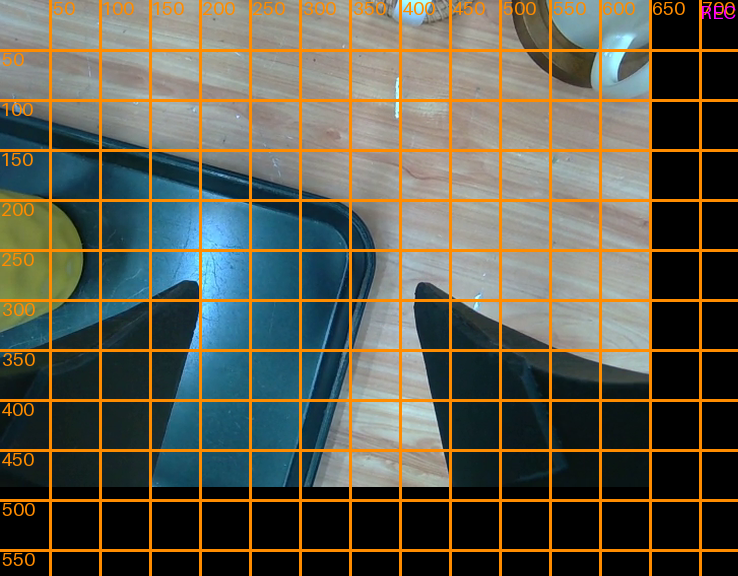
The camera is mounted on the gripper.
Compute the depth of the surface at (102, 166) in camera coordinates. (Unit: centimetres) 26.1 cm
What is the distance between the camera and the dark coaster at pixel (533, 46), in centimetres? 24.1 cm
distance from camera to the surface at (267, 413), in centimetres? 26.6 cm
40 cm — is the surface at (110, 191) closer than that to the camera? yes
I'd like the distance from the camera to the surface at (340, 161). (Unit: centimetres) 25.7 cm
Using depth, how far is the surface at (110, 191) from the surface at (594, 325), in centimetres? 33.2 cm
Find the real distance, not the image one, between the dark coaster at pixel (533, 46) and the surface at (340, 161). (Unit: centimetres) 13.8 cm
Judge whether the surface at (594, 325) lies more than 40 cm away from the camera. no
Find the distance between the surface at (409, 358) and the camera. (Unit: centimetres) 26.2 cm
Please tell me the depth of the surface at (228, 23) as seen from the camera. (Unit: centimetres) 25.5 cm
